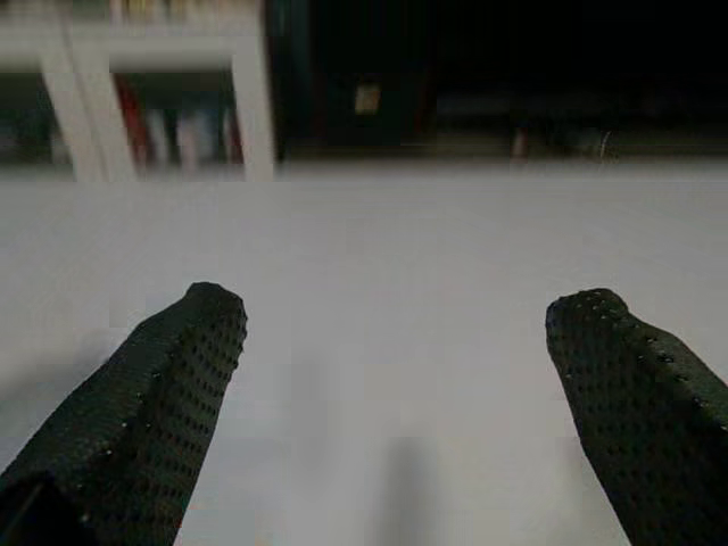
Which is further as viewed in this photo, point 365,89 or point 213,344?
point 365,89

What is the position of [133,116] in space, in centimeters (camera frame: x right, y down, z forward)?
(-48.5, -31.9, 96.2)

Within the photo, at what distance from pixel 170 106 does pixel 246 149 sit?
0.190 meters

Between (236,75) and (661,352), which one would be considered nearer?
(661,352)

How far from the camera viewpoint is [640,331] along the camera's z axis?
0.250 feet

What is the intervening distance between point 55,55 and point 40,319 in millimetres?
814

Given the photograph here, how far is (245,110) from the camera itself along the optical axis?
3.075 feet

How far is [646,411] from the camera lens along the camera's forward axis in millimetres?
70

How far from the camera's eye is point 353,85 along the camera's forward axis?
0.962m

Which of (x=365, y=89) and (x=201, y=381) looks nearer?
(x=201, y=381)

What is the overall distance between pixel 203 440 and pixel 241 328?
2.6 centimetres

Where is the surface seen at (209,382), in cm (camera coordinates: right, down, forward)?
(-2.8, 2.1, 8.2)

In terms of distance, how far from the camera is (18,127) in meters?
1.024

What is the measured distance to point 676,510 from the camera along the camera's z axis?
6.4cm

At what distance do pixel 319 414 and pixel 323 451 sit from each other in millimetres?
20

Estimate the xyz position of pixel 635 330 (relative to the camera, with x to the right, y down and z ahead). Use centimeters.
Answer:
(4.6, 1.1, 7.7)

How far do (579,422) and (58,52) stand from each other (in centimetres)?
108.9

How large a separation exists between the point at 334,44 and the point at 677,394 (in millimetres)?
981

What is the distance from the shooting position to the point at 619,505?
76 mm

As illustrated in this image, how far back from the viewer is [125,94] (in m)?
0.938

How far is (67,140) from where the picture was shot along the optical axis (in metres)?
0.939
